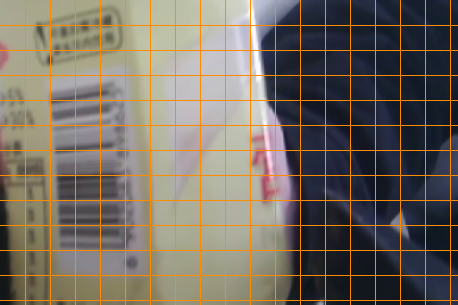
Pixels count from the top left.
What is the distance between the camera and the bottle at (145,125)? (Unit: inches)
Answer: 3
